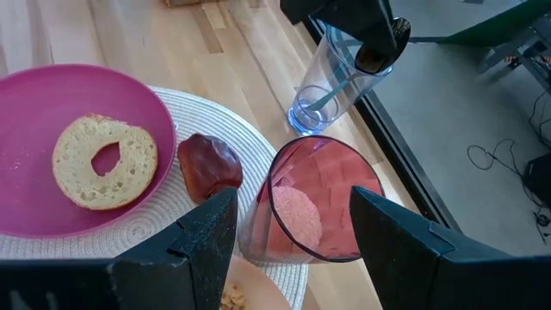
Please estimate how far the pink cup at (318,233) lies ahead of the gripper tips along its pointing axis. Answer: The pink cup at (318,233) is 12.0 centimetres ahead.
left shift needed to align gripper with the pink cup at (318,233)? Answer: No.
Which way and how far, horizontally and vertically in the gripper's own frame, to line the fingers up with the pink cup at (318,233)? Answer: The gripper should go 3.1 centimetres right and 10.2 centimetres down.
